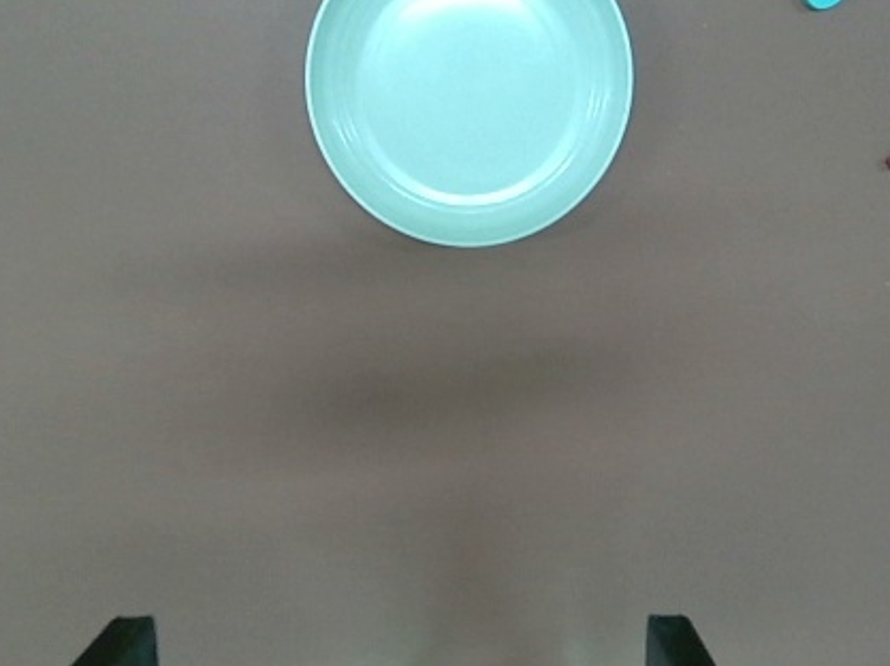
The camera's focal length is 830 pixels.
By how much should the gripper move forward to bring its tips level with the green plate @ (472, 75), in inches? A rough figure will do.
15 inches.
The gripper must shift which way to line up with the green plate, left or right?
Right.
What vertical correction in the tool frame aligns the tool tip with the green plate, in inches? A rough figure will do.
7 inches up.
